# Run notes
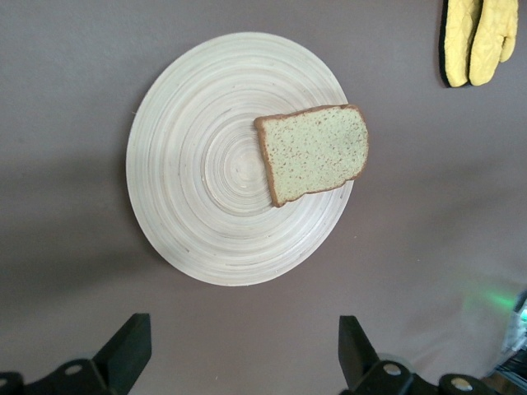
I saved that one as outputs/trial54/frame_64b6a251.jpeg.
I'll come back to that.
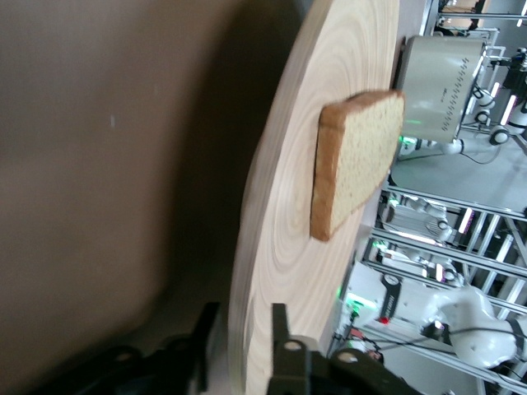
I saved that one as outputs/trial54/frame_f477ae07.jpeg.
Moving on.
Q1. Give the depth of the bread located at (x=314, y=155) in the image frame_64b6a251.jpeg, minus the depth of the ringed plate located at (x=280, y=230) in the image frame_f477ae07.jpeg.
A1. 0.217 metres

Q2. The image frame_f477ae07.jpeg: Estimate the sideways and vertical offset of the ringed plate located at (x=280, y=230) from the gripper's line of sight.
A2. 0.019 metres to the right / 0.041 metres up

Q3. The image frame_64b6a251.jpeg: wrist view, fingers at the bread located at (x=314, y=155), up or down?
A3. up

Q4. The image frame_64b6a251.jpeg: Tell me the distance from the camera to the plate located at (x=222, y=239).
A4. approx. 0.399 metres

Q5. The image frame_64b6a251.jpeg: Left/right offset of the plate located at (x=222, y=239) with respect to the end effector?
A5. 0.044 metres to the left

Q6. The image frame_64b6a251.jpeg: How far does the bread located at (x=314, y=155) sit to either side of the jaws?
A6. 0.072 metres to the right

